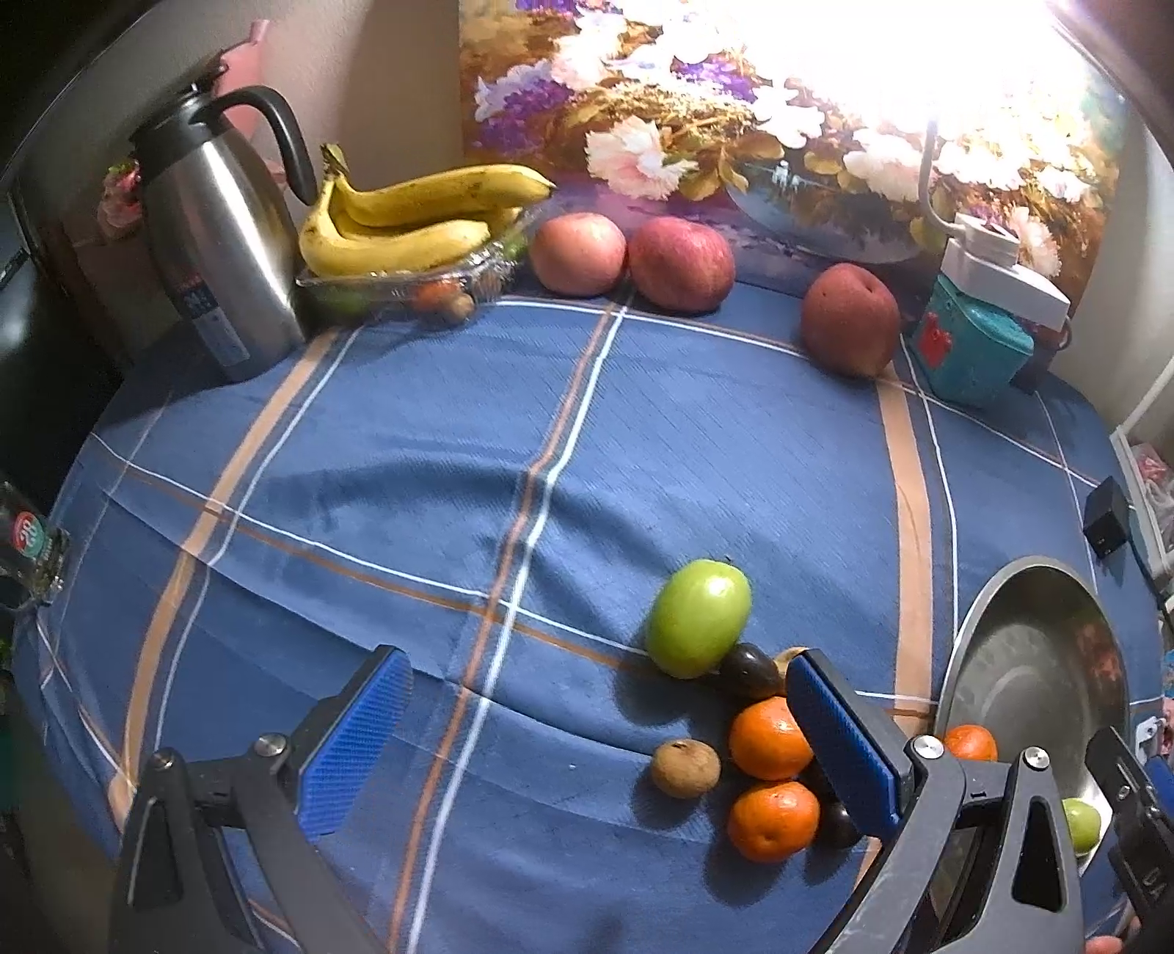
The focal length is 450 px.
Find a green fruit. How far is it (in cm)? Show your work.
Position in the image: (698, 614)
Opposite edges: (670, 675), (723, 563)
Apparent span = sqrt((723 - 670)**2 + (675 - 563)**2) = 124 px
Actual span ~ 5.0 cm
Depth = focal length * actual span / apparent span = 450 * 5.0 / 124 = 18.1 cm
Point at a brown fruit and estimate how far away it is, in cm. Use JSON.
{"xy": [687, 766], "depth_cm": 15.2}
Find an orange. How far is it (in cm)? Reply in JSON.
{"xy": [768, 746], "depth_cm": 14.7}
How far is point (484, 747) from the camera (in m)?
0.173
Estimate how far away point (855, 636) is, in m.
0.189
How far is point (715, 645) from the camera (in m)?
0.167
